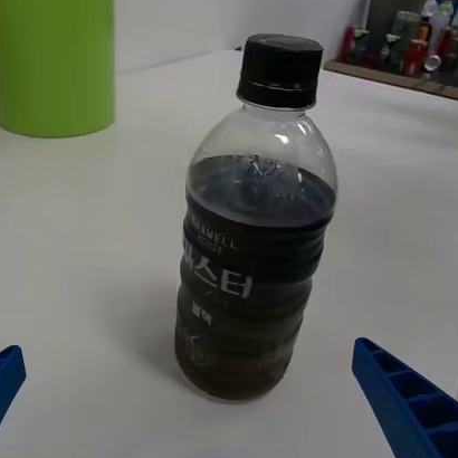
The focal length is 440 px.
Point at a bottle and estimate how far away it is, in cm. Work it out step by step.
Location: (255, 265)
Endpoints: (185, 210), (329, 223)
Size in pixels = √((329 − 185)² + (223 − 210)²) = 145 px
True size ≈ 6.4 cm
Depth = focal length × true size / size in pixels = 440 × 6.4 / 145 = 19.4 cm
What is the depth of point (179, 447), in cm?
21.6
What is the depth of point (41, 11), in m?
0.449
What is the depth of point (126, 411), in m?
0.230
